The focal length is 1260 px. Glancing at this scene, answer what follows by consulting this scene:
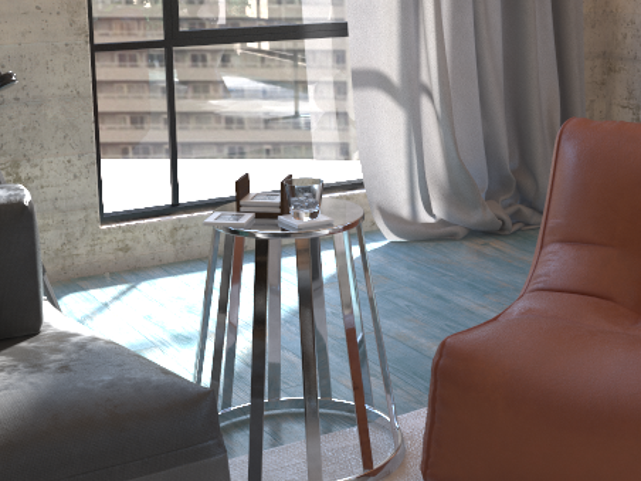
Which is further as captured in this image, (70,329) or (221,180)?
(221,180)

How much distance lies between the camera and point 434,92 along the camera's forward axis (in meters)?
4.86

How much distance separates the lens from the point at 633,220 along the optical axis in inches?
123

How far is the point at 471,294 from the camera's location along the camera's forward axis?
4332 mm

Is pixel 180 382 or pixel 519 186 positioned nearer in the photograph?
pixel 180 382

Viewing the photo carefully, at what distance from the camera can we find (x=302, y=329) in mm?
2843

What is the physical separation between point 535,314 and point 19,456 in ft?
4.11

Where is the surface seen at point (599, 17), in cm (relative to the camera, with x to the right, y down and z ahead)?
(125, -100, 552)

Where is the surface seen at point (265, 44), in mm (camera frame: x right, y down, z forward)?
(-208, -754, 4864)

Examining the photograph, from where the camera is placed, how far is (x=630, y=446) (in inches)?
102

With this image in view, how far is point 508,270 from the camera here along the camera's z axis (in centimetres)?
460

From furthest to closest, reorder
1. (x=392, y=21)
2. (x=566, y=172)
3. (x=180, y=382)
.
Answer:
(x=392, y=21), (x=566, y=172), (x=180, y=382)

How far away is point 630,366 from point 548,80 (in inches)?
103

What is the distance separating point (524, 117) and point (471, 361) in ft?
8.03

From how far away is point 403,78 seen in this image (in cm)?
485

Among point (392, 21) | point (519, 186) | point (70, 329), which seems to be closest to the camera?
point (70, 329)

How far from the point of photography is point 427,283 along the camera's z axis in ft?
14.7

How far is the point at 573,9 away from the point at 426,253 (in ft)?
3.97

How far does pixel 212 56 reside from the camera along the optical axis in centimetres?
477

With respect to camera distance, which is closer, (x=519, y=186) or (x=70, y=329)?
(x=70, y=329)

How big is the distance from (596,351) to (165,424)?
37.3 inches

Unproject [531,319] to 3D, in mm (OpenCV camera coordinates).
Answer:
(497, 188, 2947)

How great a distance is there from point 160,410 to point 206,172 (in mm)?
2385
